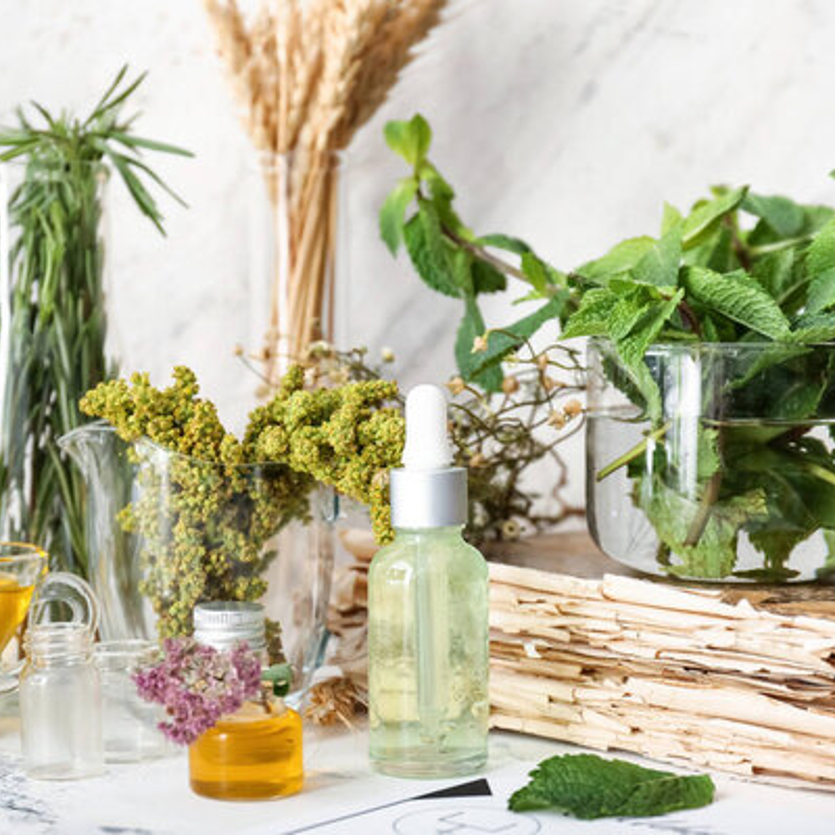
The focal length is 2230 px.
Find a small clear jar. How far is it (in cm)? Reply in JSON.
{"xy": [251, 729], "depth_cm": 63.0}
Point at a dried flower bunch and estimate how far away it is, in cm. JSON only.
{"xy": [241, 479], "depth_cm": 67.5}
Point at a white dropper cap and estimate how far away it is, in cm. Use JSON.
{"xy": [428, 468], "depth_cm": 63.3}
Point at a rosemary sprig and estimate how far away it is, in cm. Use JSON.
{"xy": [44, 324], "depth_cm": 76.2}
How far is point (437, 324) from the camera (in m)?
0.919
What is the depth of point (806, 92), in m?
0.841
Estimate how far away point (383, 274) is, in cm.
92.6
